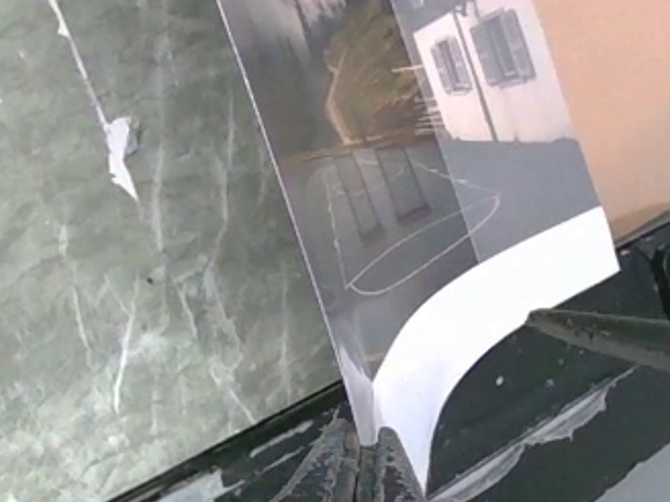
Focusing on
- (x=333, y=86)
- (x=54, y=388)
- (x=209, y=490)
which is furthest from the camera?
(x=333, y=86)

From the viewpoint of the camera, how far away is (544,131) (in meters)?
0.458

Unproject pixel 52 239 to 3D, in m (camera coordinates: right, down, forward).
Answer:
(-0.104, -0.003, 0.338)

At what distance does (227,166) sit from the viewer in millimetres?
376

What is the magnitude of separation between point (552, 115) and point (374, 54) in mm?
113

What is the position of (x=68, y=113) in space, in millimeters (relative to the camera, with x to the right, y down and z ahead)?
(-99, -51, 347)

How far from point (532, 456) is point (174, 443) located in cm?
18.5

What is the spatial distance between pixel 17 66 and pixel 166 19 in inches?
2.46

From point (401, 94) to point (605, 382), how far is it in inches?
7.51

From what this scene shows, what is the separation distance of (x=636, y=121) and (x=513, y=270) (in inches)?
5.51

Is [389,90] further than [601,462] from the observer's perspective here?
No

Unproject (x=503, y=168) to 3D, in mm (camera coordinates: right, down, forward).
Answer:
(85, -41, 440)

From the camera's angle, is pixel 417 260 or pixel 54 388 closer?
pixel 54 388

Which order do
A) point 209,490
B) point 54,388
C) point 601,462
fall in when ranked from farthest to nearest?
1. point 601,462
2. point 209,490
3. point 54,388

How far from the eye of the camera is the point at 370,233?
1.268 ft

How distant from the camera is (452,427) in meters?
0.417

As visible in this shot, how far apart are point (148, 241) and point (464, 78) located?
0.177 metres

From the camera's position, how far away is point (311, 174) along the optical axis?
369 mm

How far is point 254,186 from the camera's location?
38.1 cm

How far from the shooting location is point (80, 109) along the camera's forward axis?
34.9cm

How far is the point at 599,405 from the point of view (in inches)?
18.05

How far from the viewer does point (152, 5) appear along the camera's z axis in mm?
368

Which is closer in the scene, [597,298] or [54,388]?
[54,388]
